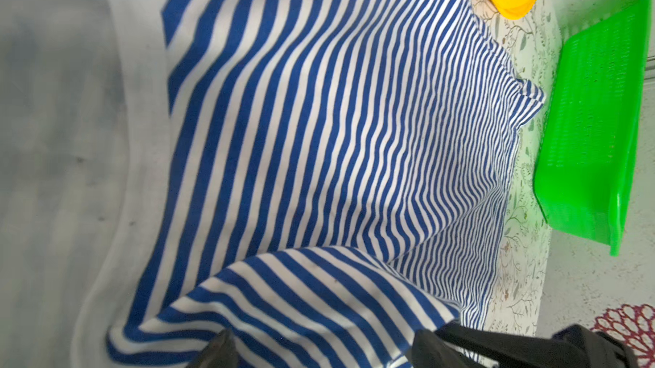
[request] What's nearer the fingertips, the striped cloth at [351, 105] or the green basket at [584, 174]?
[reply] The striped cloth
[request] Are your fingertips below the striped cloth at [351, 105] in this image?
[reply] Yes
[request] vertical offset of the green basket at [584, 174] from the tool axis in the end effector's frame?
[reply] Down 3.1 cm
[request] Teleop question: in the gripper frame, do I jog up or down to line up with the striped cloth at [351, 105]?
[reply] Up
